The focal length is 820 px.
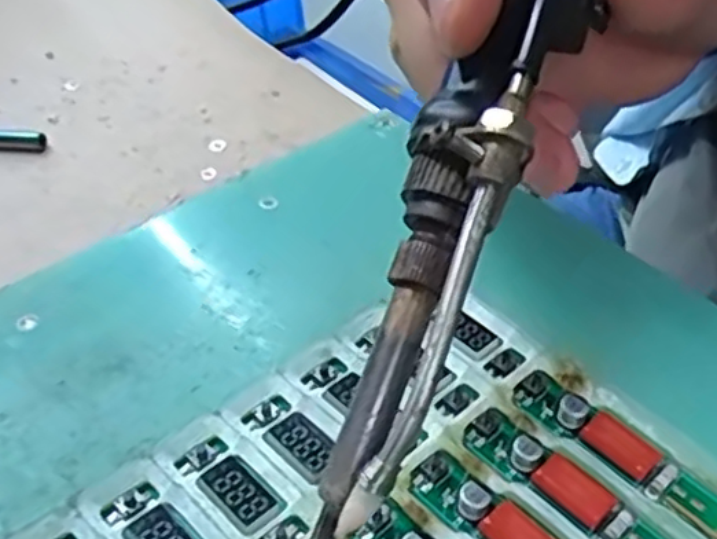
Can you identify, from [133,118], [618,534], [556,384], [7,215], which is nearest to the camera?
[618,534]

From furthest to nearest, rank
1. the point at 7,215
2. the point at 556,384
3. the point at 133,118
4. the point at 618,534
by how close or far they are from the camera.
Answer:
the point at 133,118, the point at 7,215, the point at 556,384, the point at 618,534

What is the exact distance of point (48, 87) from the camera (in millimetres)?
328

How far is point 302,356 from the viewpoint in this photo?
0.190 metres

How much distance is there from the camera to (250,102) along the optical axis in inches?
12.26

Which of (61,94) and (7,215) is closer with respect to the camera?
(7,215)

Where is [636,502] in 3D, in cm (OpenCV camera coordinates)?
(5.7, 4.8, 16.3)

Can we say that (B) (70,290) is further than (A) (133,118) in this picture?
No

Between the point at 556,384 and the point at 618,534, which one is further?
the point at 556,384

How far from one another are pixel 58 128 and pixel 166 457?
7.19 inches

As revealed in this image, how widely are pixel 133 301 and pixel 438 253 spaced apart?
0.086 m

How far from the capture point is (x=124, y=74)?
0.331 metres

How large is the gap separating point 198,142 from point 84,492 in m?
0.160

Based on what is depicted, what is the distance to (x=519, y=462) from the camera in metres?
0.171

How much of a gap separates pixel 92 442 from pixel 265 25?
1.180 m

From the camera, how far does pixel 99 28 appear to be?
0.385 m

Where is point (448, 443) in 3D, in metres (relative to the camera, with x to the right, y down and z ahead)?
(0.019, 0.037, 0.173)

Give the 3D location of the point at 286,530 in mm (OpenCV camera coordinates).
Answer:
(-14, 51, 160)

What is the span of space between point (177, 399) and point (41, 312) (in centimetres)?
4.4

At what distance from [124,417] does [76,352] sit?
0.075 ft

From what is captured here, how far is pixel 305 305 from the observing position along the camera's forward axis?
201mm

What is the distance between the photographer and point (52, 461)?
166mm

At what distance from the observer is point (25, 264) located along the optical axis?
26.9cm
